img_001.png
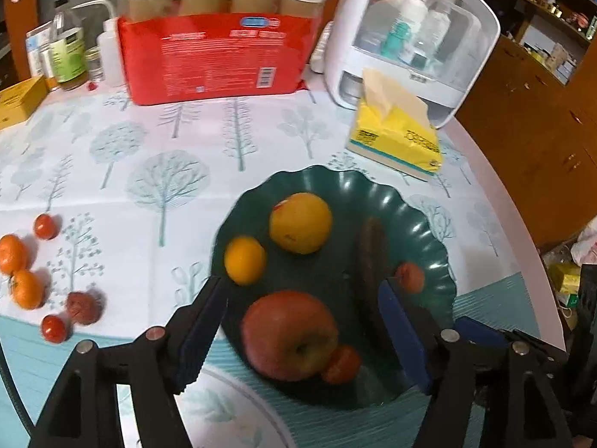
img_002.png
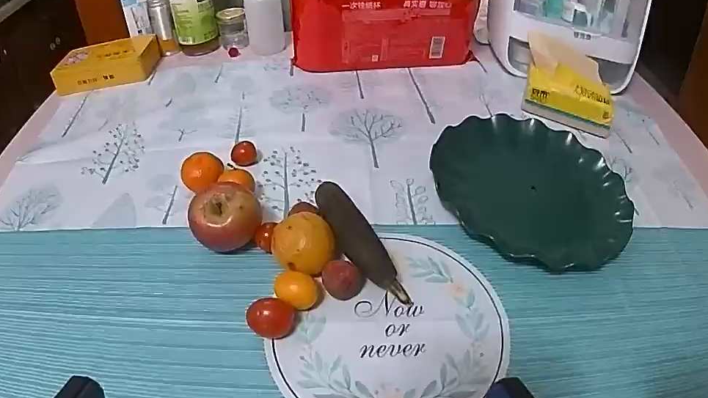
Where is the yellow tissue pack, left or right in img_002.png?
Right
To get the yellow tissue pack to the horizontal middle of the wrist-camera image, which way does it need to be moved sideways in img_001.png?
Left
